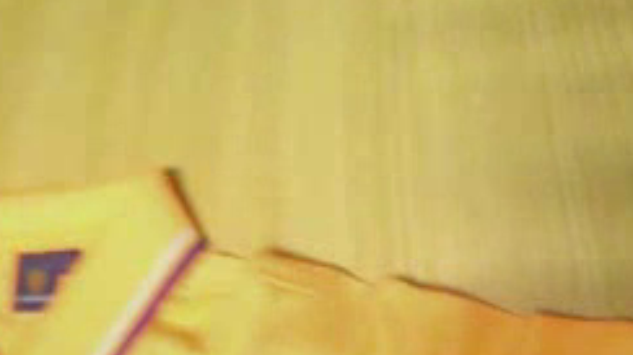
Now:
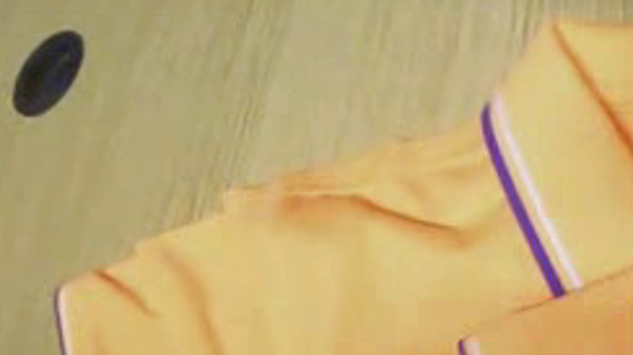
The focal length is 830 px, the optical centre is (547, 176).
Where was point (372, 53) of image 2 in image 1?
out of view
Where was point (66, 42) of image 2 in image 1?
out of view
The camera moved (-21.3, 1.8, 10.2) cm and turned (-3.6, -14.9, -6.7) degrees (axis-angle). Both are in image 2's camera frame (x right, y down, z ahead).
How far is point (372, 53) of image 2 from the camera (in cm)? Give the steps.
Match in image 1: out of view, so can't triangulate
Depth ≈ 32.6 cm
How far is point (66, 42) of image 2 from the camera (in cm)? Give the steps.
Match in image 1: out of view, so can't triangulate
Depth ≈ 39.9 cm
